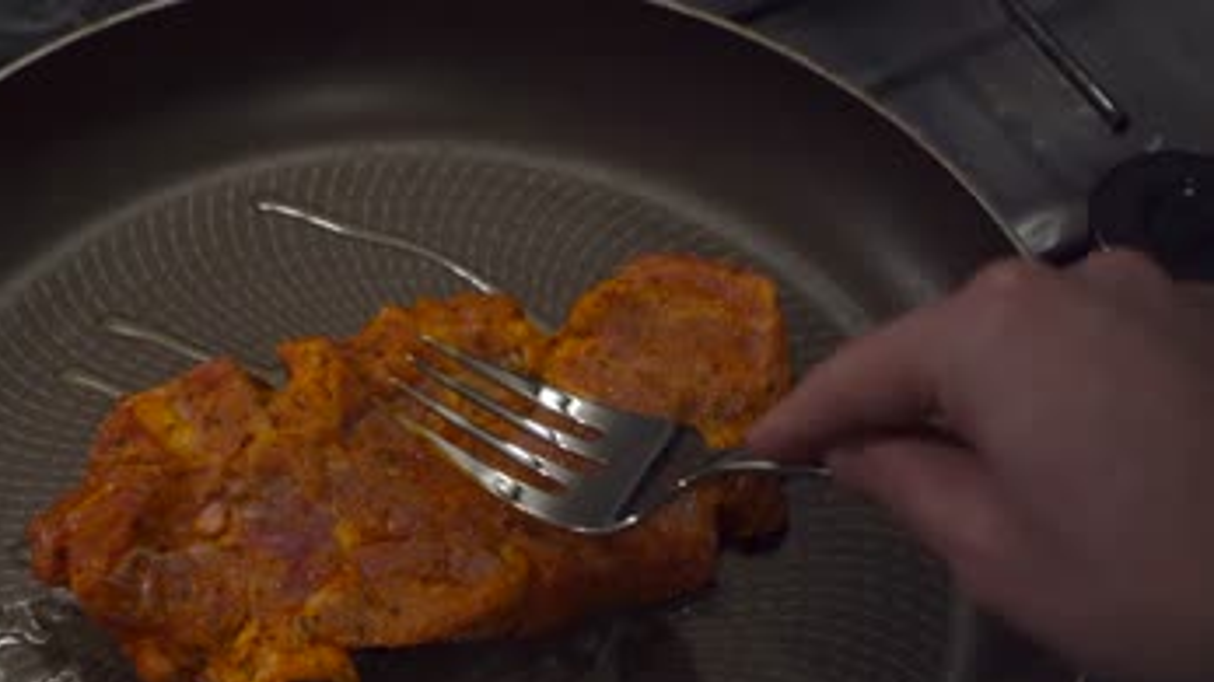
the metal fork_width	3 centimeters
